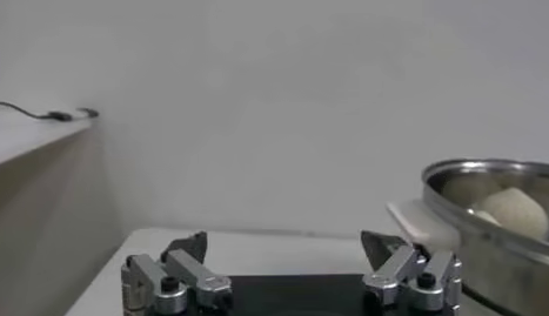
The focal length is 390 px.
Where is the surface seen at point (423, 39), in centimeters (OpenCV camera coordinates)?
(25.6, -20.4, 66.1)

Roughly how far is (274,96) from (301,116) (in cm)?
6.1

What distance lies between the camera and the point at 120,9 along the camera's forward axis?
2.170 feet

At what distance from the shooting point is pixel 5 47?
26.89 inches

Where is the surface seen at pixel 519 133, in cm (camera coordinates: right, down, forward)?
(44.3, -4.5, 70.4)

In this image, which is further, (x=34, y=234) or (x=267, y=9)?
(x=34, y=234)

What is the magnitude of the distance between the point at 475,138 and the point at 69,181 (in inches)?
30.37

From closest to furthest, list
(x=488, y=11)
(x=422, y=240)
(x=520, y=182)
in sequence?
1. (x=422, y=240)
2. (x=520, y=182)
3. (x=488, y=11)

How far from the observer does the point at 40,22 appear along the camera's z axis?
670mm

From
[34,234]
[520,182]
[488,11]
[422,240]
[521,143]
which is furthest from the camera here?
[34,234]

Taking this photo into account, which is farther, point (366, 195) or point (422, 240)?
point (366, 195)

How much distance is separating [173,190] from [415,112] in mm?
475

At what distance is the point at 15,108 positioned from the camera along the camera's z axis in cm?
69.4

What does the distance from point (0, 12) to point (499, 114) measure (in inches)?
35.91

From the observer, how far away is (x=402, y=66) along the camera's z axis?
0.675m

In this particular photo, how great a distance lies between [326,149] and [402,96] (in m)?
0.165

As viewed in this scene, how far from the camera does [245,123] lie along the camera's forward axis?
71.0cm

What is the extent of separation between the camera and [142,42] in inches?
26.58

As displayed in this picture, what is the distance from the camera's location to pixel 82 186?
2.449 ft

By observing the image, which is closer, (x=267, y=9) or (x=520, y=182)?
(x=520, y=182)

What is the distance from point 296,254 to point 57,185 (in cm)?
48.5

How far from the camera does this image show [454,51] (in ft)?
2.183

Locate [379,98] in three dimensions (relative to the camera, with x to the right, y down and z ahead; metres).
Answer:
(0.186, -0.107, 0.691)
